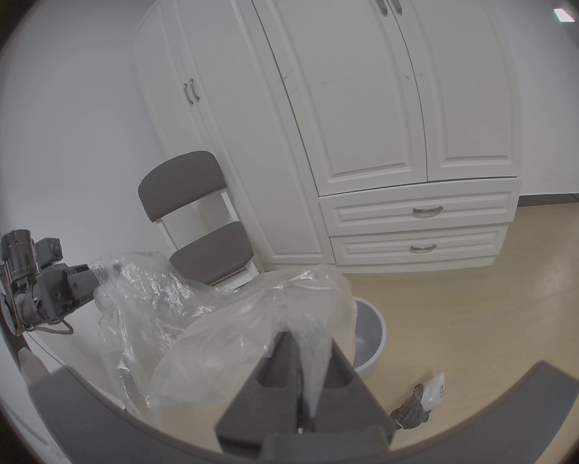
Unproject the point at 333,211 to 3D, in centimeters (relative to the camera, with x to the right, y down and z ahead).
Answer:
(17.2, -8.1, 65.8)

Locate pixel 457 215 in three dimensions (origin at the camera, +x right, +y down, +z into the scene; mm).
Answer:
(600, -60, 455)

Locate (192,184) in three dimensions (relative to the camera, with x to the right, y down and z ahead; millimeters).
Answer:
(-416, -202, 676)

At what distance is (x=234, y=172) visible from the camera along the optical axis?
73.9 cm

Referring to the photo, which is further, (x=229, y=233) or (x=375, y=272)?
(x=375, y=272)

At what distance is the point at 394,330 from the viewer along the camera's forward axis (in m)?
0.524

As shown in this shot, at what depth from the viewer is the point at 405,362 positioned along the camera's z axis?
1.360 ft

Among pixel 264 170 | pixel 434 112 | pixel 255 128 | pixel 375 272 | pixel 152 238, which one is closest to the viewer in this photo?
pixel 434 112

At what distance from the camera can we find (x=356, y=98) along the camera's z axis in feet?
1.365

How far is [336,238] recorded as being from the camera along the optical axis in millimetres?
738

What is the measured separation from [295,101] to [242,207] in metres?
0.536

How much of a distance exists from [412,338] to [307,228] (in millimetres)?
609

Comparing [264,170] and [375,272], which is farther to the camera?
[375,272]

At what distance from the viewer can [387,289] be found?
0.684 metres

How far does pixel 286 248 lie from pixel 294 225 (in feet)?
0.526

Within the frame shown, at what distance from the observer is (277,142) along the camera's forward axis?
59.0 centimetres

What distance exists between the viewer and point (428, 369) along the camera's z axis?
1.168 ft

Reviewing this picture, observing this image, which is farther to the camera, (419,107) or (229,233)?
(229,233)

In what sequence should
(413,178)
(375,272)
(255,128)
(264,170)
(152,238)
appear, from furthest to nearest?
(152,238) > (375,272) > (264,170) > (255,128) > (413,178)

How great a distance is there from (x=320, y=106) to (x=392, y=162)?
0.293 m

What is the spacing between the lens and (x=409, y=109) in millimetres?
372

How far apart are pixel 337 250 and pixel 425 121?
609 millimetres

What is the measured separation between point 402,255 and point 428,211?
0.803 ft
